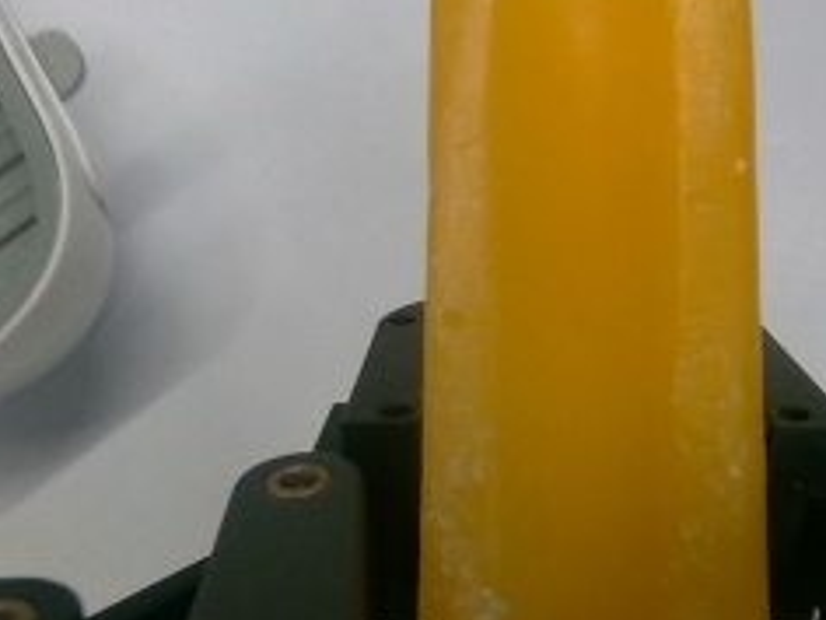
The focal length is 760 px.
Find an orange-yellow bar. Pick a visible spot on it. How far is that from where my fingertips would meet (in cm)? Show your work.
Where the fingertips would meet: at (548, 349), depth ≈ 10.8 cm
Orange-yellow bar: at (593, 537), depth ≈ 7.1 cm
Ahead = object depth - fingertip depth = 7.1 - 10.8 = -3.7 cm
Right of the fingertips ≈ 0.3 cm
Down from the fingertips ≈ 1.9 cm
Straight-line distance = sqrt(ahead^2 + right^2 + down^2) = sqrt((-3.7)^2 + 0.3^2 + 1.9^2) = 4.2 cm
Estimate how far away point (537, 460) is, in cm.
7.2
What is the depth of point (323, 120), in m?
0.23
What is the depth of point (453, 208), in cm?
7.6
